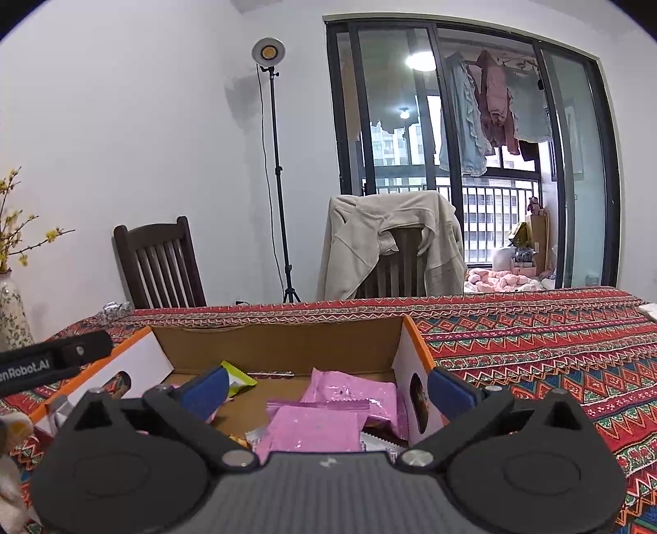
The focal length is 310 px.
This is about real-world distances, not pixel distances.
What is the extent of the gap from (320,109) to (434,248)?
4.075ft

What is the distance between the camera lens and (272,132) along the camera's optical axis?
5.022ft

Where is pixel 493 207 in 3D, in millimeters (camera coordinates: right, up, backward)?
(2032, 1108, -3274)

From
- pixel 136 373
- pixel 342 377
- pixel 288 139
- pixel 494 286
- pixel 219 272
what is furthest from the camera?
pixel 494 286

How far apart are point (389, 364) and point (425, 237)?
0.811 m

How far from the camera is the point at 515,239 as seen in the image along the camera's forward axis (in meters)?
3.236

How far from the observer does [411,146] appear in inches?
72.03

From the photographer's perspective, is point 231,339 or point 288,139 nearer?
point 231,339

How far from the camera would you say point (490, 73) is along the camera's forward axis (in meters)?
1.826

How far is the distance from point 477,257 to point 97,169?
378.2cm

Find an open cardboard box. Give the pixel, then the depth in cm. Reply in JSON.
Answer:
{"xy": [279, 341], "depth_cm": 34.3}

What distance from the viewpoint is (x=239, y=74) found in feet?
4.902

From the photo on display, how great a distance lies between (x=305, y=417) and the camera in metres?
0.191

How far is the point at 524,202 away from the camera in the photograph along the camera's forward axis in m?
3.195

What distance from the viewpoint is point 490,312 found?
481 millimetres

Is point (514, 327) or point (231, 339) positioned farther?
point (514, 327)

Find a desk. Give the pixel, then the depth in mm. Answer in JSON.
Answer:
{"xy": [534, 349], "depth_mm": 340}

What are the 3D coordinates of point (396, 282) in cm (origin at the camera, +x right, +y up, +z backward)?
(25.6, 5.3, -114.0)

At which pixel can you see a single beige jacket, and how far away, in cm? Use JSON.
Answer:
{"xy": [390, 242], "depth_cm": 109.2}

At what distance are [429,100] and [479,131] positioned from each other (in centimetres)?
63.0
